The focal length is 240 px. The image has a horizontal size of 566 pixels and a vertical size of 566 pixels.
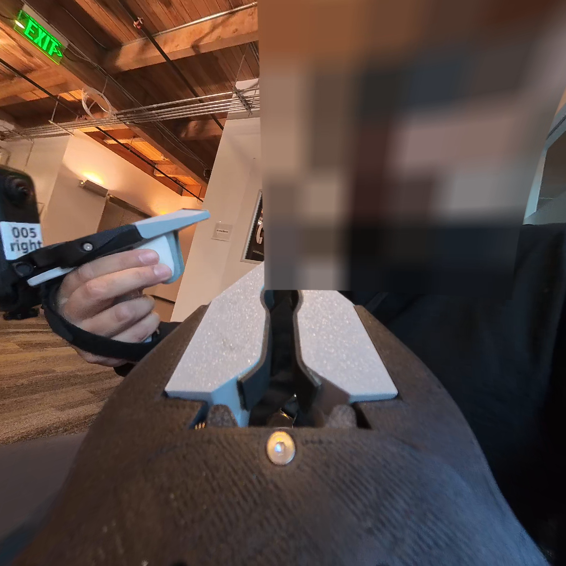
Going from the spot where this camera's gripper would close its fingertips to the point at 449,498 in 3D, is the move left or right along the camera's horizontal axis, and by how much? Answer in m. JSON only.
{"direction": "right", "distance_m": 0.031}

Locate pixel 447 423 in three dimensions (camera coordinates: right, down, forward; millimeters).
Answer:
(40, 34, 58)

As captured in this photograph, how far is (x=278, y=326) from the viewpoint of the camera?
1.177ft

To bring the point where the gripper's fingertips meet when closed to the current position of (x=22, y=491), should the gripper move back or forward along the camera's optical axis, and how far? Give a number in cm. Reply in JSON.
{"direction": "forward", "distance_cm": 11.2}

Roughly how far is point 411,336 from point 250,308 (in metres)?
0.238

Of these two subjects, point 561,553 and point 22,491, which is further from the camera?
point 22,491

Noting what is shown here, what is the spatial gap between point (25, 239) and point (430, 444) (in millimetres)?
310

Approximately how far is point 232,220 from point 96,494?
9.474 ft

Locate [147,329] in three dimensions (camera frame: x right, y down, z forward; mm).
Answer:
(-131, 44, 228)

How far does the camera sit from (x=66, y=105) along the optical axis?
13.133ft

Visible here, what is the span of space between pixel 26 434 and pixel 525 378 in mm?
1696

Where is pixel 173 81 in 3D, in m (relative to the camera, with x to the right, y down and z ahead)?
(-1.575, -2.893, 3.414)

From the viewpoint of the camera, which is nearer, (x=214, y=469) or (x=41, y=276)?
(x=214, y=469)

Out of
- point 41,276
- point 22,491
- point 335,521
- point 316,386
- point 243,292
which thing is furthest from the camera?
point 22,491

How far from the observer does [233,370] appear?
7.0 centimetres

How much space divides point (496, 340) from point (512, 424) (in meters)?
0.073

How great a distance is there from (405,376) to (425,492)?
2.9cm

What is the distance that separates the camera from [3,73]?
398.1cm

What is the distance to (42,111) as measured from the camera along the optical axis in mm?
4712

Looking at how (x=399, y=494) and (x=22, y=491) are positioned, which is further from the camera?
(x=22, y=491)

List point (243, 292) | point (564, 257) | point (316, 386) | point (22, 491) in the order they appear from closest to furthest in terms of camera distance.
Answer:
point (316, 386) < point (243, 292) < point (564, 257) < point (22, 491)

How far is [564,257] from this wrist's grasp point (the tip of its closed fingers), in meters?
0.287

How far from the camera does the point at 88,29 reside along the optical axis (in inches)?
112.94

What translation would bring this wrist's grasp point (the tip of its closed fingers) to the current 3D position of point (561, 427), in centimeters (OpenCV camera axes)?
(23.5, 13.6, 4.7)

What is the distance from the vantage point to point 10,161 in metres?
4.985

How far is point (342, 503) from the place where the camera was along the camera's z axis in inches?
1.68

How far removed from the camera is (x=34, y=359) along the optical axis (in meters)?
1.722
